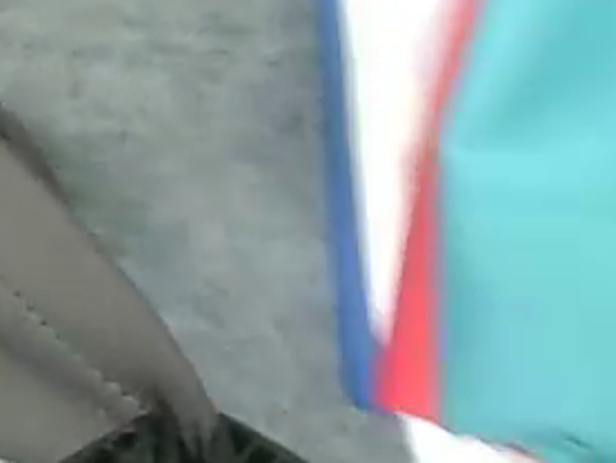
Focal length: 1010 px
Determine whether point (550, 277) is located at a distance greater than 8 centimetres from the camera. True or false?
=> True
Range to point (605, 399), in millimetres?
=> 156 millimetres
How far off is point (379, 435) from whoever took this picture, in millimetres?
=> 243 millimetres
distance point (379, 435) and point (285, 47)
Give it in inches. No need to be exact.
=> 4 inches
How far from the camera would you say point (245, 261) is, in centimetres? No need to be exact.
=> 23 centimetres
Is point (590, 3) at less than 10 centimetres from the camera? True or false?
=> False
